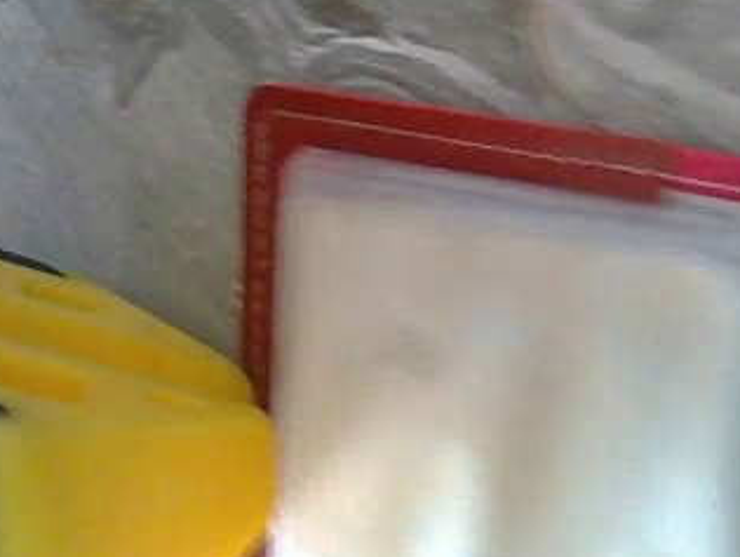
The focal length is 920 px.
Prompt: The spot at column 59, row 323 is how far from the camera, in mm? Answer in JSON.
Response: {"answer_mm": 121}

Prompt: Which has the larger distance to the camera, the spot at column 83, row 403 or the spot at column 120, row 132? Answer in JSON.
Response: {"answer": "spot at column 120, row 132"}

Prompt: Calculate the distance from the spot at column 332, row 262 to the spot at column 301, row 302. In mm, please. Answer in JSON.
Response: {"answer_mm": 8}

